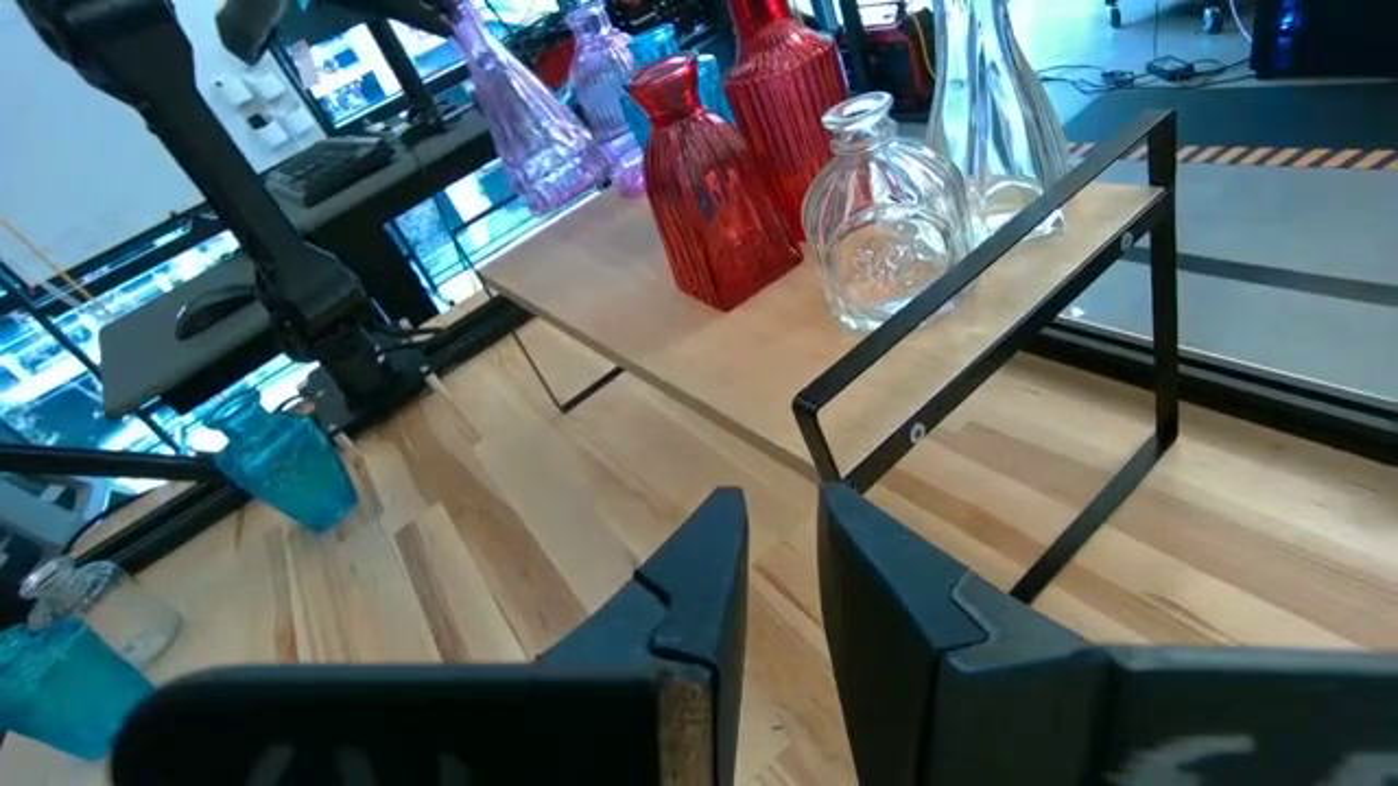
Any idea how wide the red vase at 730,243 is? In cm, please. The red vase at 730,243 is approximately 5 centimetres in width.
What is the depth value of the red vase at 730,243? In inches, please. From the viewpoint of this photo, the red vase at 730,243 is 13 inches away.
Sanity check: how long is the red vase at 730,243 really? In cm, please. The actual length of the red vase at 730,243 is close to 11 centimetres.
